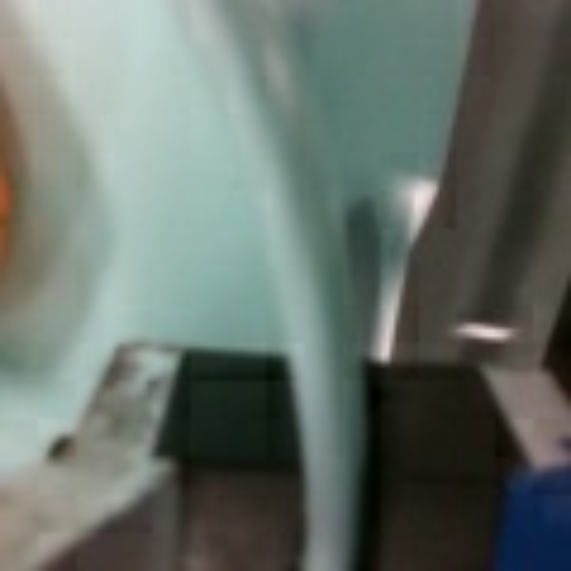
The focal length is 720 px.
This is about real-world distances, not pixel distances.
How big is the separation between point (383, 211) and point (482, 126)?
2.1 cm

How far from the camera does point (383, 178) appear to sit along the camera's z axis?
119 mm

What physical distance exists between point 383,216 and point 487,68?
2.8 centimetres

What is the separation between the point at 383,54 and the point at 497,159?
26 mm

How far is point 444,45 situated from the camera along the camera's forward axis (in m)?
0.112

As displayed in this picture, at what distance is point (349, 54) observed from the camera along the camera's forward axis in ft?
0.387

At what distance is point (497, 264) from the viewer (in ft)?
0.412

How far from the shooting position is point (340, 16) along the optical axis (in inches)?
4.62

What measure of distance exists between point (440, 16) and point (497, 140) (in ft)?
0.072

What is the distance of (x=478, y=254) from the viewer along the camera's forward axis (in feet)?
0.414

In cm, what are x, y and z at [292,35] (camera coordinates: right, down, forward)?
(-0.3, -4.5, 12.1)

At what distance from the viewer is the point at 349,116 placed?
4.74 inches

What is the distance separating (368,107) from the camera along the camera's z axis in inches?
4.66

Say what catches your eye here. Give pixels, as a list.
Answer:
- pale teal wall [202, 240]

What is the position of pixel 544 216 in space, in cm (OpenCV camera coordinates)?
(3.9, -1.5, 12.1)
